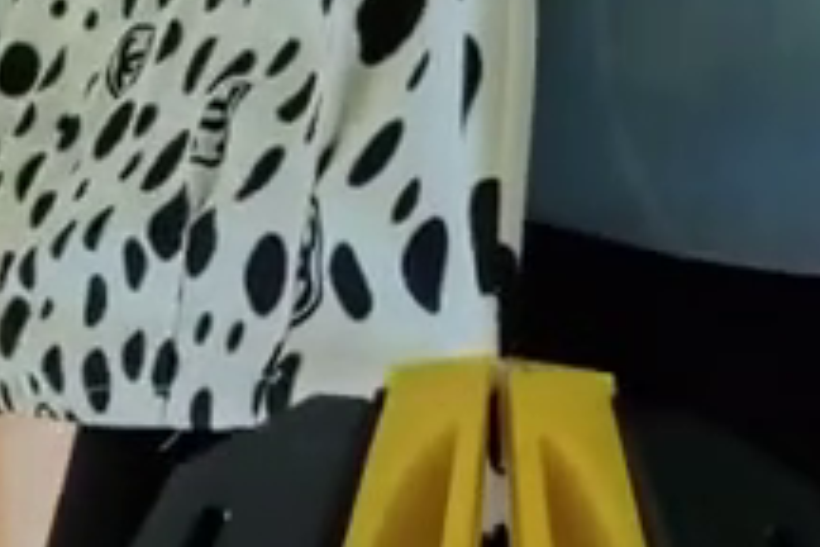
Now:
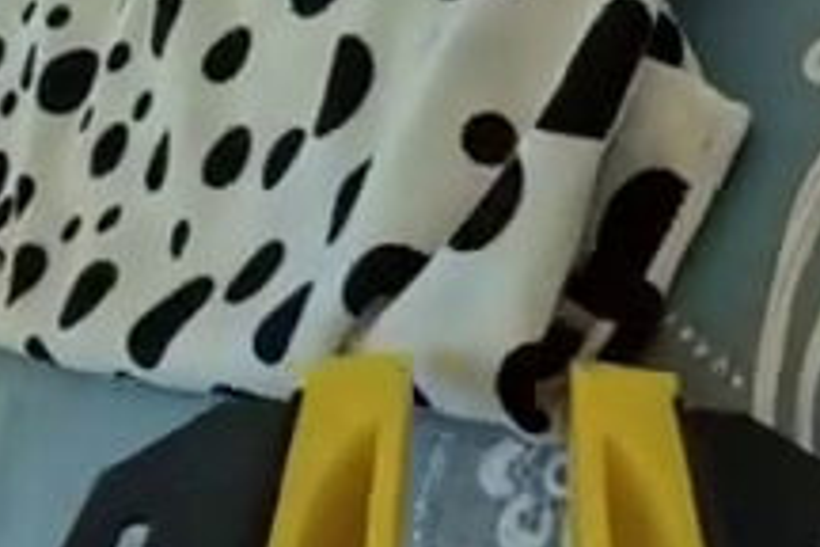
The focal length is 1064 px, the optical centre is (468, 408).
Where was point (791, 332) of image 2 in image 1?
out of view
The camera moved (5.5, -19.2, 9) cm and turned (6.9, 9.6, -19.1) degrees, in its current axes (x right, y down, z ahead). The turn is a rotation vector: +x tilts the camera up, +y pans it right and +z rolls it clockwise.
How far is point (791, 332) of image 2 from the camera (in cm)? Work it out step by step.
Same point in image 1: out of view, so can't triangulate
Estimated depth ≈ 18.4 cm
